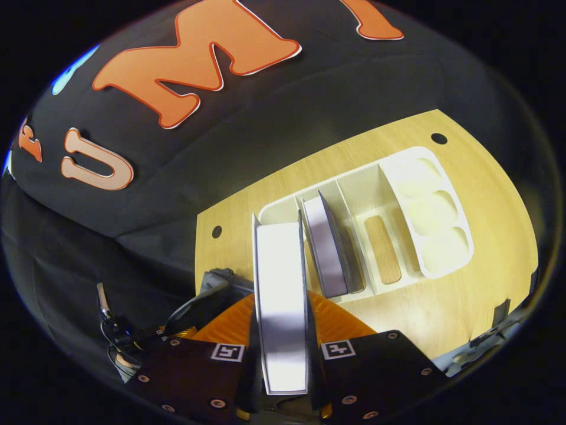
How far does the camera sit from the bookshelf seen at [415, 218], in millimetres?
236 millimetres
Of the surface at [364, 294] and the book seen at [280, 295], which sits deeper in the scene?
the surface at [364, 294]
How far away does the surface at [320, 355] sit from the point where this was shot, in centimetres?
5.7 centimetres
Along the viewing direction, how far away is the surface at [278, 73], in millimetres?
281 millimetres
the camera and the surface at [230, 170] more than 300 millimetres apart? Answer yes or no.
yes
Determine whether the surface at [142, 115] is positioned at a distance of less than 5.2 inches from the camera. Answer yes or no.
no
